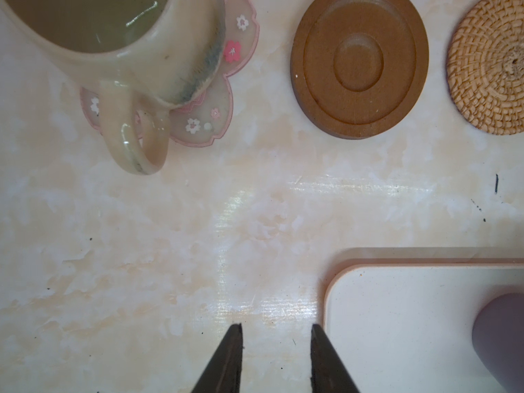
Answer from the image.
Looking at the image, how far left or right of the fingertips is the dark brown disc at (x=360, y=49)?
=> Right by 7.0 cm
Looking at the image, how far left or right of the fingertips is the beige mug?
=> Left by 5.8 cm
How far ahead, along the approach direction, is the beige mug from the gripper fingers?
=> 6.0 cm
How far in the gripper's pointing direction does the dark brown disc at (x=360, y=49) lie beyond the fingertips?
=> 15.4 cm
To get the dark brown disc at (x=360, y=49) straight ahead of the gripper, up or down in its camera view?
=> Up
What up/down adjustment of the end effector, in its own frame, centers it on the beige mug?
=> Up by 9.8 cm
